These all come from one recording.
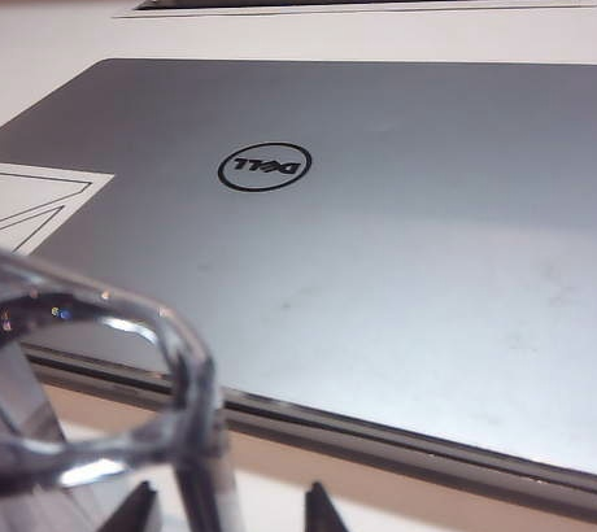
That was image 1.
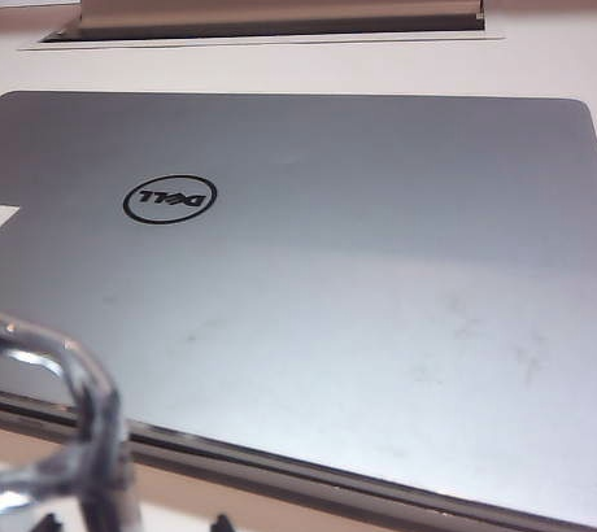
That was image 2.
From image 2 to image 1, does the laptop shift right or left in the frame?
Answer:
right
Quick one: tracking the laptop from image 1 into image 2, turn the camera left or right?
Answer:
left
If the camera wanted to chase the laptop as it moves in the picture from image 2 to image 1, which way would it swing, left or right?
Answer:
right
